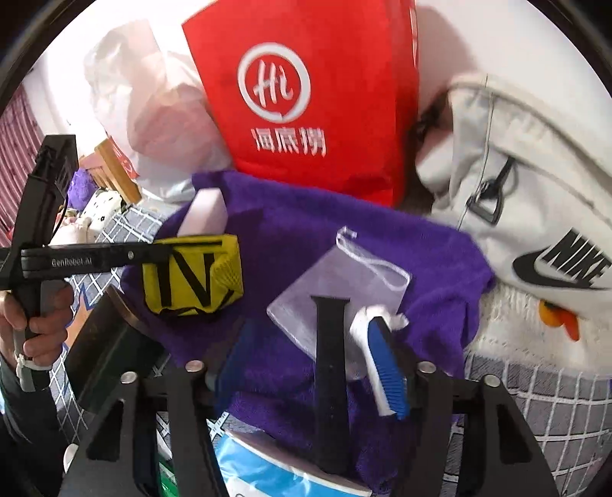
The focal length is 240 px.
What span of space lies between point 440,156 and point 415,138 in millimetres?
43

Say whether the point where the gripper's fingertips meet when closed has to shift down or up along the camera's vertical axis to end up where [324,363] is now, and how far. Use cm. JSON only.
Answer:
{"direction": "down", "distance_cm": 3.6}

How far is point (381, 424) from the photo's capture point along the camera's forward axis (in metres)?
0.116

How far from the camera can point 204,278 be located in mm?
204

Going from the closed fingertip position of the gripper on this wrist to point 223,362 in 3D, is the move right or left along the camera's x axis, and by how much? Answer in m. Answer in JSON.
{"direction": "left", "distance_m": 0.033}

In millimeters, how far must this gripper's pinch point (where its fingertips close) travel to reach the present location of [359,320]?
49

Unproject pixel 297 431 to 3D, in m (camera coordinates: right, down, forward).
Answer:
(-0.008, 0.106, 0.118)

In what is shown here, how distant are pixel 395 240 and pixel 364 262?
1.51 inches

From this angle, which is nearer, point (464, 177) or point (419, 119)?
point (464, 177)

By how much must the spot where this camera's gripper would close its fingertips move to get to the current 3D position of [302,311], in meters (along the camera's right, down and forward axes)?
(-0.008, 0.003, 0.052)

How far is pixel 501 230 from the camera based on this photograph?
15.0 centimetres

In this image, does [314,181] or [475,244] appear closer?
[475,244]

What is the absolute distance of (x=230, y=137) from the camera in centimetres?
26.4

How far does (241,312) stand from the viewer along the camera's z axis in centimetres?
20.5

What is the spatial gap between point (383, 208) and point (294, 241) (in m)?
0.098

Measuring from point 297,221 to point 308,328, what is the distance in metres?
0.134

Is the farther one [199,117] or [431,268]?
[199,117]

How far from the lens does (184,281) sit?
0.200 metres

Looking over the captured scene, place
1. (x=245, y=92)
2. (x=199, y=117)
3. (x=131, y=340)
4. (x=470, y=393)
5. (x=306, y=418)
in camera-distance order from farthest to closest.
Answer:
(x=199, y=117)
(x=245, y=92)
(x=131, y=340)
(x=306, y=418)
(x=470, y=393)

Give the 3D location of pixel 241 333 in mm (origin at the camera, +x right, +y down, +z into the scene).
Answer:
(-30, 32, 96)

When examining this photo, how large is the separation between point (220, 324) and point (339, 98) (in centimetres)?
22.4

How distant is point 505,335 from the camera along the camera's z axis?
0.500ft

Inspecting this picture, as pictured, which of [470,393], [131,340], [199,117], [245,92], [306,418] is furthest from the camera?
[199,117]

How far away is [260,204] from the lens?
0.289 meters

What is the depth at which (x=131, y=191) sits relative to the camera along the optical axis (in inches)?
27.70

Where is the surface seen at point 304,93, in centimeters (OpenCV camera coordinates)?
(-0.5, -14.7, 16.9)

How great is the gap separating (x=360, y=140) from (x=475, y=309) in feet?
0.553
